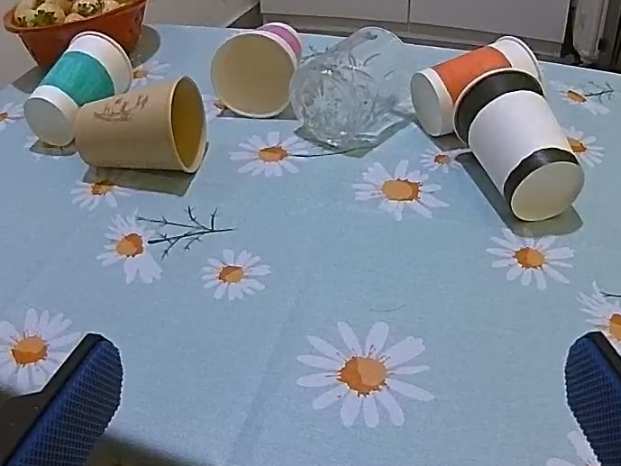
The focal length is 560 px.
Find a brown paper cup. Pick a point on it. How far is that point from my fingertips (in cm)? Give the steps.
Where the fingertips would meet: at (344, 341), depth ~ 12.9 cm
Brown paper cup: at (153, 129), depth ~ 36.9 cm
Forward = object depth - fingertip depth = 36.9 - 12.9 = 24.0 cm
Right of the fingertips ~ -13.0 cm
Down from the fingertips ~ -7.8 cm
Total distance = sqrt(forward**2 + right**2 + down**2) = sqrt(24.0**2 + (-13.0)**2 + (-7.8)**2) = 28.4 cm
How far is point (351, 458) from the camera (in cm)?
22.8
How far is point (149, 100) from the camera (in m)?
0.373
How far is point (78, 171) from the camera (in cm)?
41.4
